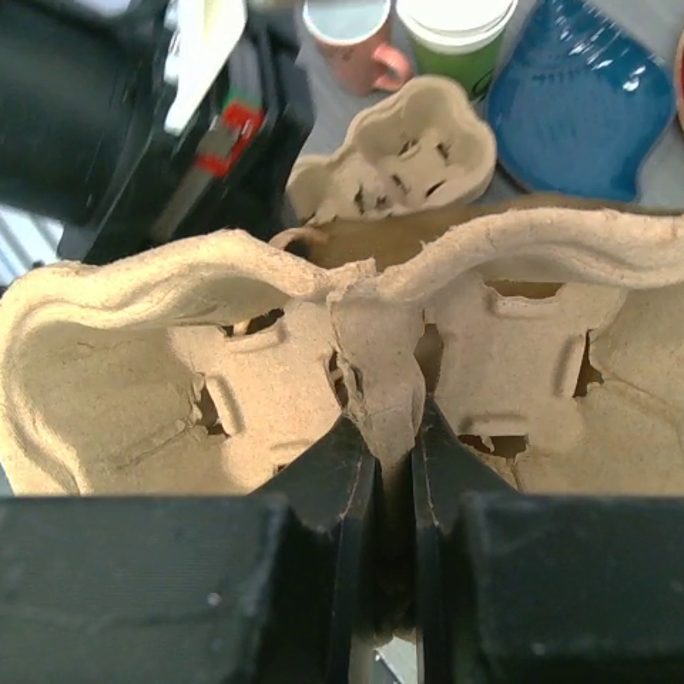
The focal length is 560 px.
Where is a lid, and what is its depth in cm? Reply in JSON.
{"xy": [459, 22], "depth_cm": 38.5}
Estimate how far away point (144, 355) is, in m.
0.147
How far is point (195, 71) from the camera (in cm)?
11.8
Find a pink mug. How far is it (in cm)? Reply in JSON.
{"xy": [349, 29], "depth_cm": 44.7}
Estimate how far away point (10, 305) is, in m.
0.114
